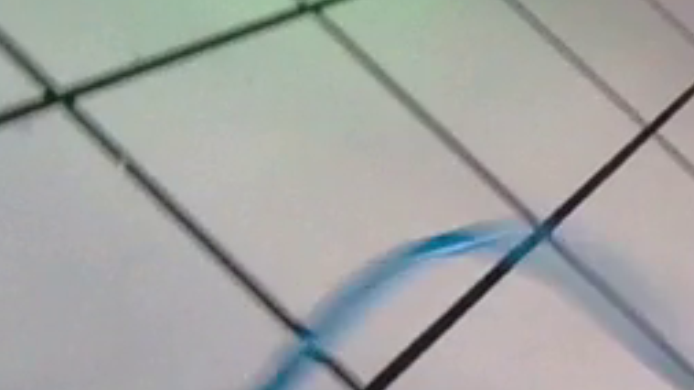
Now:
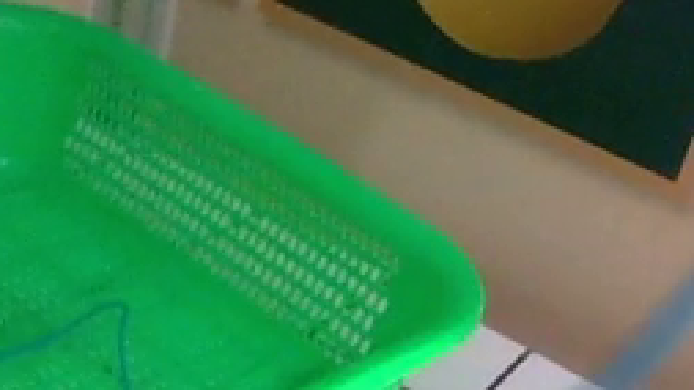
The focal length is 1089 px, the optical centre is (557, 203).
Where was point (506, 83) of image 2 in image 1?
out of view
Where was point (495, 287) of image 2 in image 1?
out of view
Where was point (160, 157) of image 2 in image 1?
out of view
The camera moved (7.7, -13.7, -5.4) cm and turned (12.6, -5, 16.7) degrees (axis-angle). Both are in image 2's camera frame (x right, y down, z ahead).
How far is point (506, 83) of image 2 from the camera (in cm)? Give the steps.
Same point in image 1: out of view, so can't triangulate
Estimated depth ≈ 69.9 cm
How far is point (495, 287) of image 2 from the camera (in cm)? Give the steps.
Same point in image 1: out of view, so can't triangulate
Estimated depth ≈ 74.1 cm
